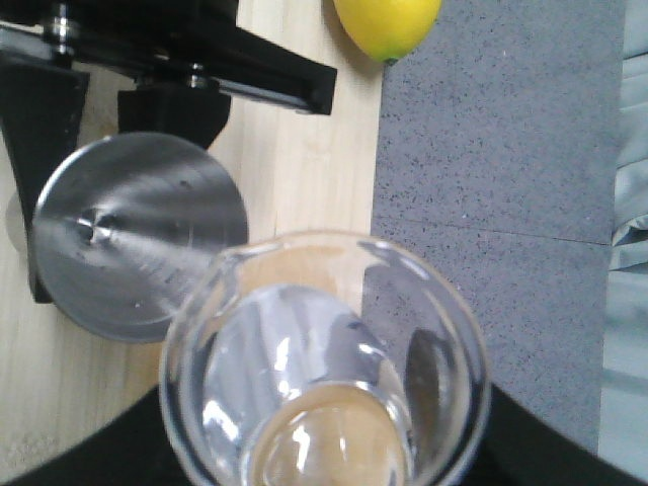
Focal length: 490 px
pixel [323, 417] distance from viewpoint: 77 millimetres
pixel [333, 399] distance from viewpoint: 79 millimetres
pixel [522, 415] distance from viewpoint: 80 millimetres
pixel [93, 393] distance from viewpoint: 238 millimetres
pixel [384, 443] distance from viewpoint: 76 millimetres
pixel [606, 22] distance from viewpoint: 521 millimetres
